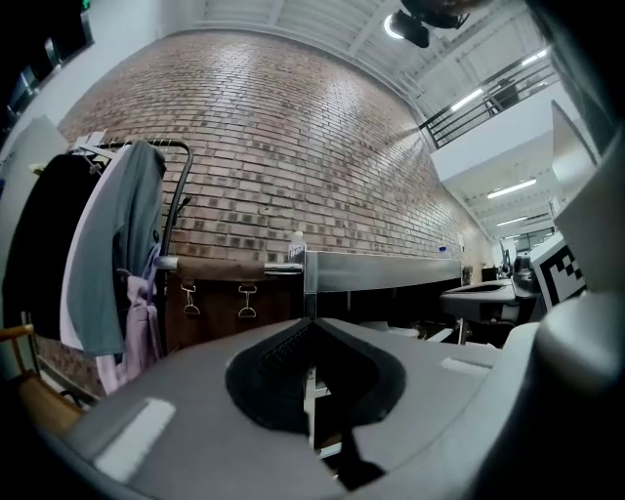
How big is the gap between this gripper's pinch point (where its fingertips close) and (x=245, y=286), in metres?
0.175

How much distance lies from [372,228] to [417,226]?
2.297ft

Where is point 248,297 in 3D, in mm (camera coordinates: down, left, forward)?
(87, 111, 237)

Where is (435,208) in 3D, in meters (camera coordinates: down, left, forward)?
(-0.527, -1.644, 1.619)

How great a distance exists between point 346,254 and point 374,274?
0.085 m

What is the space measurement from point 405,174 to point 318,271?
1.780 m

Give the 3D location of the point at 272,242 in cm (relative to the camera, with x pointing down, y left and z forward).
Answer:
(-2.4, 19.6, 71.3)

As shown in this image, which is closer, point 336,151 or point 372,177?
point 336,151

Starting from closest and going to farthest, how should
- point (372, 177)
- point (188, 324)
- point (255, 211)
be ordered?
point (188, 324) → point (255, 211) → point (372, 177)

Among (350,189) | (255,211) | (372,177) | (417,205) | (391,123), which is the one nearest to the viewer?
(255,211)

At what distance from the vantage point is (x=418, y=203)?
140.6 cm

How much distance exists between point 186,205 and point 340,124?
137.8cm

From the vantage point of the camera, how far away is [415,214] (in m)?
1.326

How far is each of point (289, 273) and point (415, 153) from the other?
102.20 inches

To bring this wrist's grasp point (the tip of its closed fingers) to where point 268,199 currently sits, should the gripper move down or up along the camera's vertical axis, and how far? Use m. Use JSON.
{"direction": "up", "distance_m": 0.306}

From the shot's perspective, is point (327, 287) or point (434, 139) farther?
point (434, 139)

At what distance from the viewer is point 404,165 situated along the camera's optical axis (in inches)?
57.31

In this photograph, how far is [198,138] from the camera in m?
0.615

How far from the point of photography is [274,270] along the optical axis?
259 millimetres

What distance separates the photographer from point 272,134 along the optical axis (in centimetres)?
81.2

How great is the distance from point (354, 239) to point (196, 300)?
865 millimetres

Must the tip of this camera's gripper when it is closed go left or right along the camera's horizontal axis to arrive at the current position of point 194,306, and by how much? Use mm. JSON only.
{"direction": "left", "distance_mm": 217}

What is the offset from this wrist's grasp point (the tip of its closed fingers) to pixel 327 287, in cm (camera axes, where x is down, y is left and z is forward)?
(2.3, -2.0, 16.4)

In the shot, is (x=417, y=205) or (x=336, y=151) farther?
(x=417, y=205)

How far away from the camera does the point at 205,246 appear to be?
0.584m

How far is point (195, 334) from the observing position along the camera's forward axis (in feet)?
0.688

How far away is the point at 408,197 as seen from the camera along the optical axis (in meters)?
1.329
